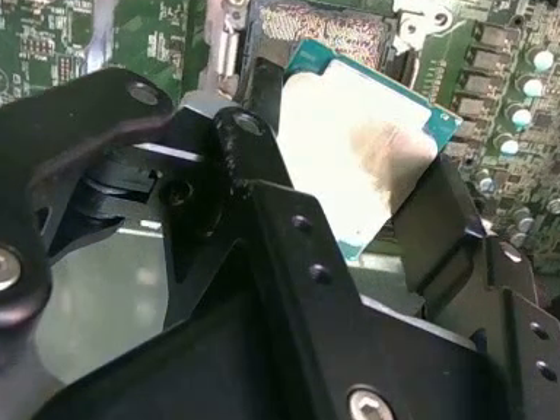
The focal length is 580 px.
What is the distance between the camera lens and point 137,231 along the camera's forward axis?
0.279 metres

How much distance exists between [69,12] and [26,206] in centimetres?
18.4

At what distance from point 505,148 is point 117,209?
0.198 metres

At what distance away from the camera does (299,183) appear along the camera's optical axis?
14.5 cm

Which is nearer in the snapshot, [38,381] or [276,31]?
[38,381]

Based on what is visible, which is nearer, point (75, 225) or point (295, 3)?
point (75, 225)

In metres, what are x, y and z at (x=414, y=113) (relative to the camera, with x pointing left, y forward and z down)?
(-0.033, 0.137, -0.023)

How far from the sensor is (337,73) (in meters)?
0.132

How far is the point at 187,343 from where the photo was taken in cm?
7.2

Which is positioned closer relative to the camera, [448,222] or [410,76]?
[448,222]

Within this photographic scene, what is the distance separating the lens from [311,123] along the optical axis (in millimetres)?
137

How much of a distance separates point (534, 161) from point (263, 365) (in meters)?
0.229

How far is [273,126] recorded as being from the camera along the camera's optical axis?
0.119 meters

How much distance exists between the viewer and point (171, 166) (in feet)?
0.344

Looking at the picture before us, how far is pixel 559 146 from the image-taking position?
259 millimetres

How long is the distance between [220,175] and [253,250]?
0.022m

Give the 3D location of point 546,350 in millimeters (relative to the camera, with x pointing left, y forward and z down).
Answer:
(-42, 89, 22)

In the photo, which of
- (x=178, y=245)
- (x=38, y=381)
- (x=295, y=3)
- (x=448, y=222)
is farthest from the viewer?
(x=295, y=3)

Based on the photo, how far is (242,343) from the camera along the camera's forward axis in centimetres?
7.4

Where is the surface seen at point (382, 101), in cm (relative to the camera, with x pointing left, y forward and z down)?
(-2.5, 13.5, -2.6)

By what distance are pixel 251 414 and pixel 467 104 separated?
0.206 meters

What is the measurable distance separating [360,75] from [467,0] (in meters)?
0.119

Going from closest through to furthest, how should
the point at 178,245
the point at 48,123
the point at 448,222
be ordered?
1. the point at 48,123
2. the point at 178,245
3. the point at 448,222
